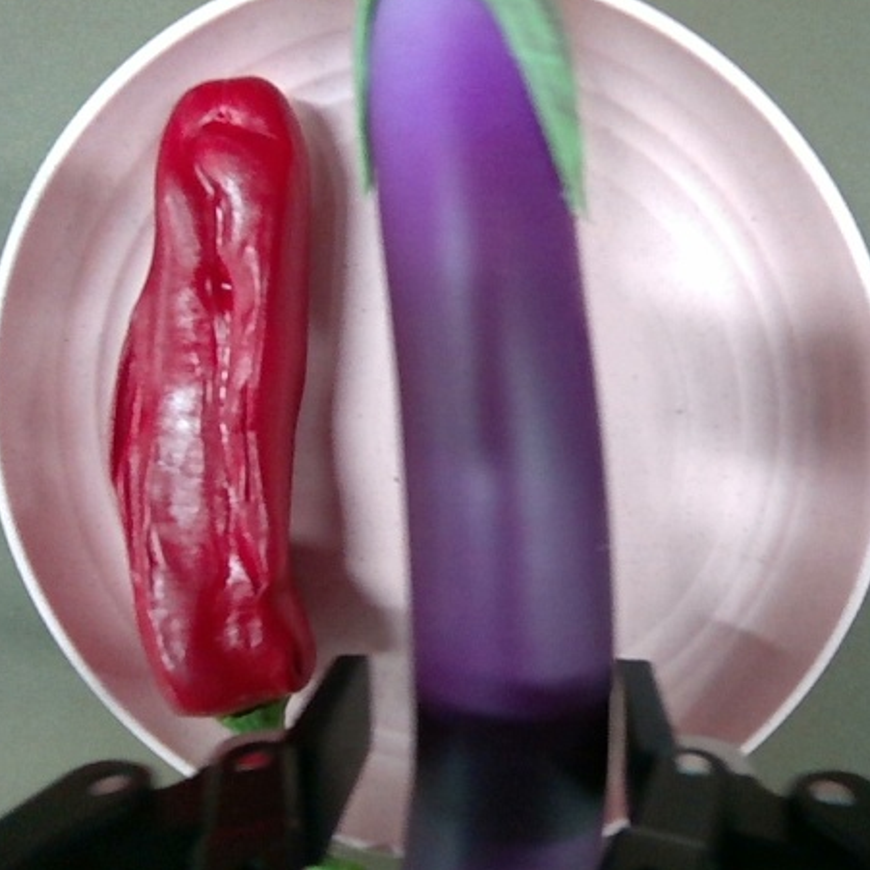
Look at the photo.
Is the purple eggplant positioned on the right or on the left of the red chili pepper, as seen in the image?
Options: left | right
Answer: right
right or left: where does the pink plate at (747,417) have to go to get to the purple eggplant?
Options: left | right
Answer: left
